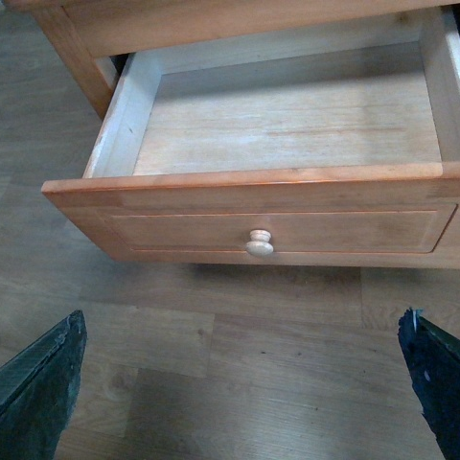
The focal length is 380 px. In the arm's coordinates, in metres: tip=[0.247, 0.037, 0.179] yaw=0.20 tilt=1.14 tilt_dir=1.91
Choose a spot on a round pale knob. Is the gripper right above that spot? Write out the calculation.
Round pale knob: pixel (259, 246)
Going straight down, the gripper lands at: (313, 457)
Offset right in the picture ≈ -0.012 m
Offset up in the picture ≈ 0.135 m
Picture right, in the arm's axes = (cos(yaw), sin(yaw)) = (cos(0.20), sin(0.20)) = (0.980, 0.199)
Picture up, in the arm's axes = (-sin(yaw), cos(yaw)) = (-0.199, 0.980)
Move = offset right × picture right + offset up × picture up = -0.012 × (0.980, 0.199) + 0.135 × (-0.199, 0.980) = (-0.039, 0.130) m
Goal = tip + move = (0.247, 0.037) + (-0.039, 0.130) = (0.208, 0.167) m
Distance to move = √((-0.039)² + 0.130²) = 0.136 m
Lined up (within 0.02 m)? 0.136 ≥ 0.02, so no
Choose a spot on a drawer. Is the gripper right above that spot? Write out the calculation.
Drawer: pixel (333, 139)
Going straight down, the gripper lands at: (313, 457)
Offset right in the picture ≈ 0.075 m
Offset up in the picture ≈ 0.280 m
Picture right, in the arm's axes = (cos(yaw), sin(yaw)) = (cos(0.20), sin(0.20)) = (0.980, 0.199)
Picture up, in the arm's axes = (-sin(yaw), cos(yaw)) = (-0.199, 0.980)
Move = offset right × picture right + offset up × picture up = 0.075 × (0.980, 0.199) + 0.280 × (-0.199, 0.980) = (0.018, 0.289) m
Goal = tip + move = (0.247, 0.037) + (0.018, 0.289) = (0.265, 0.326) m
Distance to move = √(0.018² + 0.289²) = 0.290 m
Lined up (within 0.02 m)? 0.290 ≥ 0.02, so no
